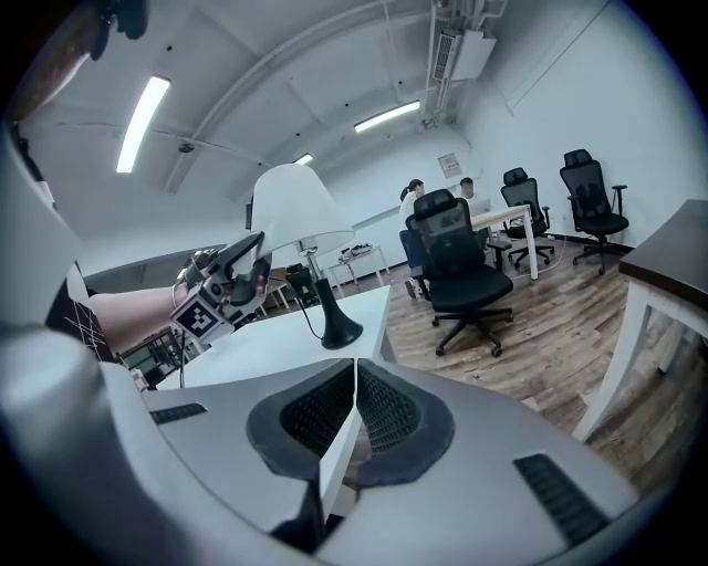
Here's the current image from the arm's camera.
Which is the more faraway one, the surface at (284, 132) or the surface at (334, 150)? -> the surface at (334, 150)
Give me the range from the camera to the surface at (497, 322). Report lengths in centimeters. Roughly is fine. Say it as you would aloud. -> one hundred nine centimetres
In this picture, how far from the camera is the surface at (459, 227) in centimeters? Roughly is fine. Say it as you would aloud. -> one hundred seventeen centimetres
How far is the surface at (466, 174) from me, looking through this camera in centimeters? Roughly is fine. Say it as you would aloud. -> three hundred twenty-three centimetres
